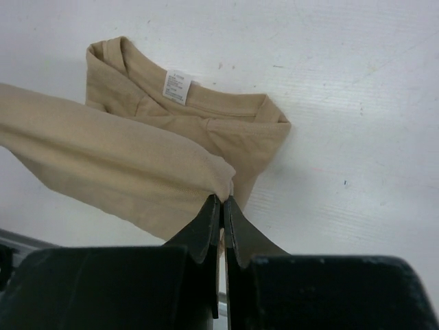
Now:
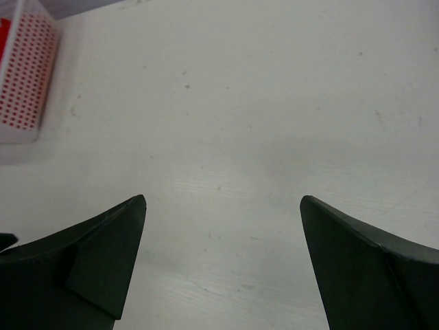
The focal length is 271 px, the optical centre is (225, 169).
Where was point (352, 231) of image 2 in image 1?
on the gripper
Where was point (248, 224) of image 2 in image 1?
[274, 49]
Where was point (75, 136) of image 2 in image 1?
out of view
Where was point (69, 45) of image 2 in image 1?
out of view
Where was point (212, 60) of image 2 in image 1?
out of view
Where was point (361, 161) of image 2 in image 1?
out of view
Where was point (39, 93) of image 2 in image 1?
out of view
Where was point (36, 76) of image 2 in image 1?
out of view
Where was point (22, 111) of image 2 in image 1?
out of view
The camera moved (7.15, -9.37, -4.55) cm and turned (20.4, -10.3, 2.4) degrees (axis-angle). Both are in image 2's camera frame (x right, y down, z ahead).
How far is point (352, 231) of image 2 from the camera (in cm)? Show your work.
Match in image 1: it moves with the camera, so can't triangulate
Depth by eye ≈ 9.2 cm
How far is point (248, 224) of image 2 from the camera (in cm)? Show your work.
Match in image 1: (274, 49)
Lens distortion: small
Corrected for the turn = (274, 49) rotated by (-20.4, 10.3, -2.4) degrees = (317, 147)
Parallax in y = 147 − 224 = -77 px
Pixels from centre = 147 − 169 = -22 px
Depth = (focal length × move down − pixels from centre × move ahead) / parallax = (271 × (-9.37) − (-22) × (-4.55)) / (-77) = (-2539.27 − 100.1) / (-77) = -2639.37 / (-77) = 34.3 cm
